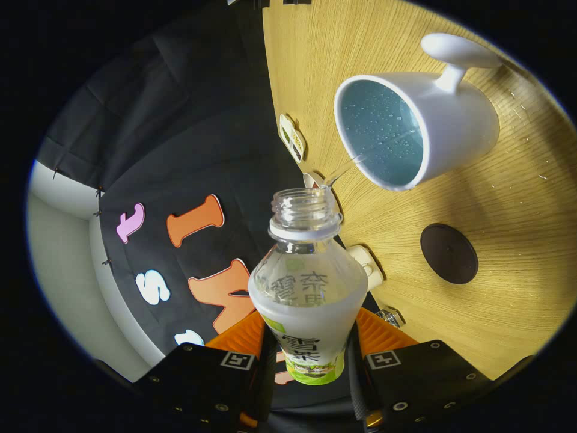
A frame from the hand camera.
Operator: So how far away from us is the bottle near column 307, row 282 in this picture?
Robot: 81 millimeters
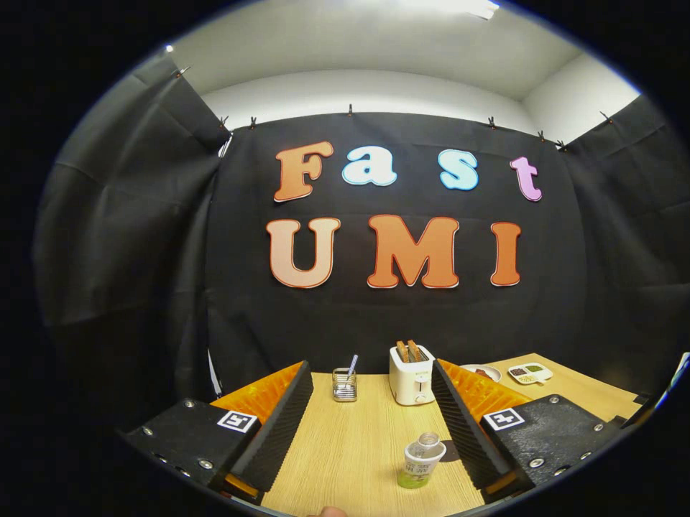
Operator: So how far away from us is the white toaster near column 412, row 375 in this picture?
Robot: 551 millimeters
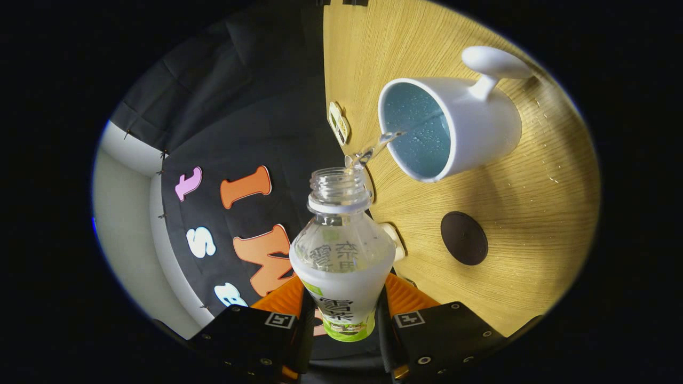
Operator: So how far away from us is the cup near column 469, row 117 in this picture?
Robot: 65 millimeters
